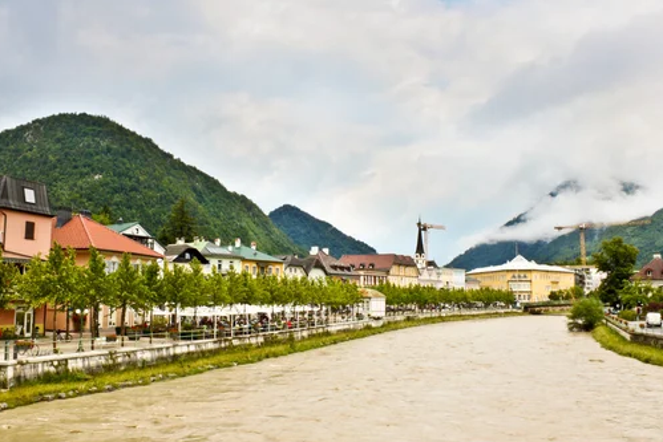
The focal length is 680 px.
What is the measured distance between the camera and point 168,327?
153 feet

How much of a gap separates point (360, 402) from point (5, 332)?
73.8 ft

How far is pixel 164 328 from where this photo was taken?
4591 centimetres

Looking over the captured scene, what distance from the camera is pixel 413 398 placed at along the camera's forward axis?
3064 centimetres

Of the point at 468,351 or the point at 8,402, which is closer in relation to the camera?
the point at 8,402

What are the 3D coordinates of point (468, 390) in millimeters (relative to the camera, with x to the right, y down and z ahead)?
(6657, 8279, 33193)

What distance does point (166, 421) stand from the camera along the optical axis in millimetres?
24341

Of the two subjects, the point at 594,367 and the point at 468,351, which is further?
the point at 468,351

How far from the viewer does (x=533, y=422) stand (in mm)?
25005

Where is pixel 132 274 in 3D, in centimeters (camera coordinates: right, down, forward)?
(-1187, 317, 4016)

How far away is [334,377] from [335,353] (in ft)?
53.7

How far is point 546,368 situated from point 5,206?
1447 inches

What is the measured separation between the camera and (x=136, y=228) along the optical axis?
6931 cm

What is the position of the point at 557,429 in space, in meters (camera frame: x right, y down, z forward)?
(7.89, 7.29, 23.89)

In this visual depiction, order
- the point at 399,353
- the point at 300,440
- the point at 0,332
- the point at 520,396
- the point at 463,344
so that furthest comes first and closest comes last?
the point at 463,344
the point at 399,353
the point at 0,332
the point at 520,396
the point at 300,440

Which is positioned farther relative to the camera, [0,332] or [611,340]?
[611,340]

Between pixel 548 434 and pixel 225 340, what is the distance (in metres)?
28.0

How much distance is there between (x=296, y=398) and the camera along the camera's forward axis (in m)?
30.3

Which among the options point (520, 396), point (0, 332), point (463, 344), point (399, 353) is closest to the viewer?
point (520, 396)

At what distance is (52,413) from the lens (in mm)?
25063

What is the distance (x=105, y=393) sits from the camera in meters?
30.2

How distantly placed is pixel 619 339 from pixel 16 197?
166 ft

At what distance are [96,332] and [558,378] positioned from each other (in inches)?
1038
